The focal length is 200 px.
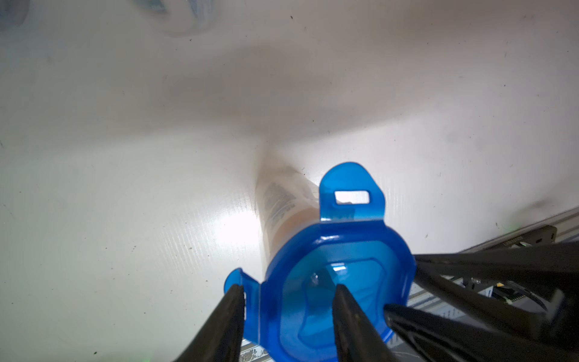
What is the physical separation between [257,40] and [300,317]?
0.210 m

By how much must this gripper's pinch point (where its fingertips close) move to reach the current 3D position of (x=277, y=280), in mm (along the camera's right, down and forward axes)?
(-5, -8, -4)

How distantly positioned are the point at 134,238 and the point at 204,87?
0.520 feet

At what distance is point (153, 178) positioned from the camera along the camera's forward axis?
197mm

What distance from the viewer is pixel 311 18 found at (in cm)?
19.6

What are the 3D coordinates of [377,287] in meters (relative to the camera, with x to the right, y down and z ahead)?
(0.047, 0.053, 0.107)

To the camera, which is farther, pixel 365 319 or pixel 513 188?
pixel 513 188

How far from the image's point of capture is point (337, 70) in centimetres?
21.3

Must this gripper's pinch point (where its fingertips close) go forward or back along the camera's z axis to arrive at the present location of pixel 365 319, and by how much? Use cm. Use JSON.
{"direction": "back", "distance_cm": 2.4}

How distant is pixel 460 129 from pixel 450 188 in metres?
0.077

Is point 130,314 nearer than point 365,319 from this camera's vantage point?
No

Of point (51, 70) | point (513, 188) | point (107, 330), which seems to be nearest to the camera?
point (51, 70)

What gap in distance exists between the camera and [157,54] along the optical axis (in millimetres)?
175

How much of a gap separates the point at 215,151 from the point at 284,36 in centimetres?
12.5

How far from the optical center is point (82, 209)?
0.190m

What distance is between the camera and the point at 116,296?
0.216m

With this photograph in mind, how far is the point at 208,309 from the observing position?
245mm

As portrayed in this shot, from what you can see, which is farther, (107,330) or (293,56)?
(107,330)

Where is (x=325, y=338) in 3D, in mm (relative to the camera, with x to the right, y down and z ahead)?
(20, 79, 107)

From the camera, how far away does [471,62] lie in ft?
0.817

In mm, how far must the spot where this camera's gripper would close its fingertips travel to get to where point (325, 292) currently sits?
18

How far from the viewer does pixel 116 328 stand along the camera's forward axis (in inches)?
8.83

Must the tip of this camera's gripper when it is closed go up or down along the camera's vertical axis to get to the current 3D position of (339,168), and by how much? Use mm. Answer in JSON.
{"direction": "up", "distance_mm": 56}

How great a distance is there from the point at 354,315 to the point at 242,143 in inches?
6.84

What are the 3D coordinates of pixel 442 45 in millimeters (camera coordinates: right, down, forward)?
(179, -148, 234)

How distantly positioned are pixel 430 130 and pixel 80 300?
17.22 inches

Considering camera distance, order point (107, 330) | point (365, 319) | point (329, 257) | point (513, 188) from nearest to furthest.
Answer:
1. point (365, 319)
2. point (329, 257)
3. point (107, 330)
4. point (513, 188)
